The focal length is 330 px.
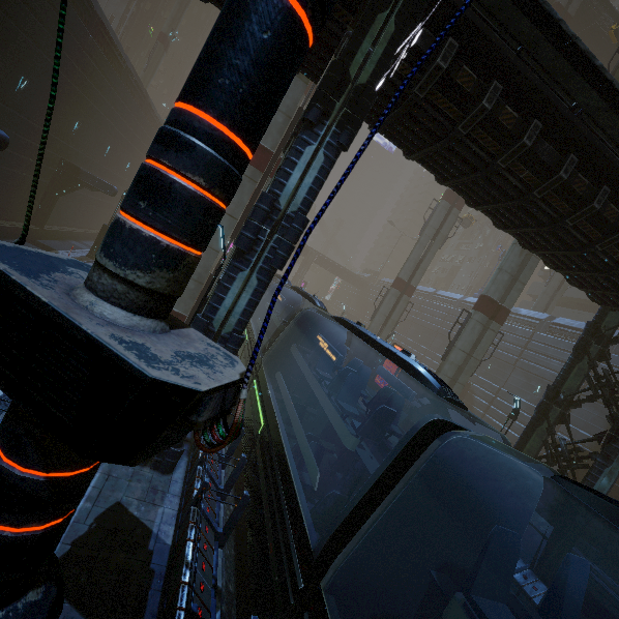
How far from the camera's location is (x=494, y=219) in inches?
419

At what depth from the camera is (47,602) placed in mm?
1185

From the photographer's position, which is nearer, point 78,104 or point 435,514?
point 435,514

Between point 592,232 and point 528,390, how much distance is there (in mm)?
24337

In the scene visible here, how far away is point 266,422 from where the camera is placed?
8936 mm

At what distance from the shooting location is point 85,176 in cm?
2244

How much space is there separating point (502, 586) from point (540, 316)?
34512 millimetres

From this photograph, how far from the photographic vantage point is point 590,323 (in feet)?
43.8

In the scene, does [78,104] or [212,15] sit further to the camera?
[212,15]

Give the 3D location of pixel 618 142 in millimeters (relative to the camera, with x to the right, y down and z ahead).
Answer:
(7498, -4051, 8091)

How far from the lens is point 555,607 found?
11.8 feet

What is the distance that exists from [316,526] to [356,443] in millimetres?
2219

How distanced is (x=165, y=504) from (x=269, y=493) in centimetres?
220

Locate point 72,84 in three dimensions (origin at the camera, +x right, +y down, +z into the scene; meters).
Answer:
(-13.95, -13.26, 19.58)

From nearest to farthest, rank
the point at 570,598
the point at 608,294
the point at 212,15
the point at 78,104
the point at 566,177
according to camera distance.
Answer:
the point at 570,598
the point at 566,177
the point at 608,294
the point at 78,104
the point at 212,15

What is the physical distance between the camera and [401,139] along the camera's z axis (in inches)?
356

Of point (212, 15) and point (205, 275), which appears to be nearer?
point (205, 275)

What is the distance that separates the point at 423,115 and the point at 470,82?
106 centimetres

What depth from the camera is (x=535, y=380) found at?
93.3ft

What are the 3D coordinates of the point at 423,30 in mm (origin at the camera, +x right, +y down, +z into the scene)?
(2301, -5607, 6711)

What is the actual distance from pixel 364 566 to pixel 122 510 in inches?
186

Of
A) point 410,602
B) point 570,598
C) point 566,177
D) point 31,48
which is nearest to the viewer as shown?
point 570,598

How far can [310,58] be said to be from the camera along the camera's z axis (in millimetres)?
7976
